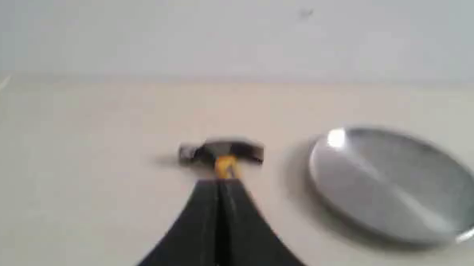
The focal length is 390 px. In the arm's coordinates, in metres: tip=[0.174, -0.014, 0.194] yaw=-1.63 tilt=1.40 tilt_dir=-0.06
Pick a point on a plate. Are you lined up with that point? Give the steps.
Plate: pixel (394, 182)
Going straight down, the gripper lands: below the image
Error right in the image ≈ 0.219 m
Error up in the image ≈ 0.280 m
Image right, in the arm's axes = (cos(yaw), sin(yaw)) = (cos(-1.63), sin(-1.63)) = (-0.059, -0.998)
Image up, in the arm's axes = (-sin(yaw), cos(yaw)) = (0.998, -0.059)
Move = error right · image right + error up · image up = 0.219 · (-0.059, -0.998) + 0.280 · (0.998, -0.059) = (0.267, -0.235) m
Goal = tip + move = (0.174, -0.014) + (0.267, -0.235) = (0.441, -0.249) m
Length of the move = √(0.267² + (-0.235)²) = 0.356 m
Lined up (within 0.02 m)? 0.356 ≥ 0.02, so no
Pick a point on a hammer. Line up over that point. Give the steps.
Hammer: pixel (221, 154)
Going straight down, the gripper lands: below the image
Error right in the image ≈ 0.008 m
Error up in the image ≈ 0.306 m
Image right, in the arm's axes = (cos(yaw), sin(yaw)) = (cos(-1.63), sin(-1.63)) = (-0.059, -0.998)
Image up, in the arm's axes = (-sin(yaw), cos(yaw)) = (0.998, -0.059)
Move = error right · image right + error up · image up = 0.008 · (-0.059, -0.998) + 0.306 · (0.998, -0.059) = (0.305, -0.026) m
Goal = tip + move = (0.174, -0.014) + (0.305, -0.026) = (0.479, -0.040) m
Length of the move = √(0.305² + (-0.026)²) = 0.306 m
Lined up to begin with (within 0.02 m)? 0.306 ≥ 0.02, so no
